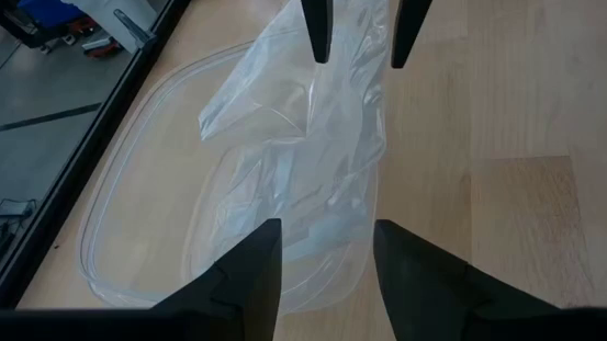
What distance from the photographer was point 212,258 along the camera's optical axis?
0.23 meters

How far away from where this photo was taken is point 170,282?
23.1 cm

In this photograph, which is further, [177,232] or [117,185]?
[117,185]

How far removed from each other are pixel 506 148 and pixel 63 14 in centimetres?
299.6

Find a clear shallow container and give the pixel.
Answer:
(126, 226)

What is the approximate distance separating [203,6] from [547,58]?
1.290ft

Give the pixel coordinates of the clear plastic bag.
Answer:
[308,138]

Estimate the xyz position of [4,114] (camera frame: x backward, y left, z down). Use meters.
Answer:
(-2.951, 2.527, -0.474)

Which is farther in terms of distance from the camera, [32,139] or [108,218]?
[32,139]

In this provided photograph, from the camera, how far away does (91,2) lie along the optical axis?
1892 millimetres

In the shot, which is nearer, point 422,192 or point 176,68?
point 422,192

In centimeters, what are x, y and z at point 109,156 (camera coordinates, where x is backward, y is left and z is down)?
(-35.5, 19.6, -1.4)

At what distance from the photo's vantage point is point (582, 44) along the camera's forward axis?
0.642 ft

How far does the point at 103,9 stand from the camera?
6.361 feet

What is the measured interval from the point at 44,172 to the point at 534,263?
252.5 cm

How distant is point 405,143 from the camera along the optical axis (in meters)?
0.21

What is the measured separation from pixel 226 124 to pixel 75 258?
6.61 inches

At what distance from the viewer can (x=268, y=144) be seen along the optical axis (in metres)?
0.25

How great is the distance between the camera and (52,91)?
2.75 metres
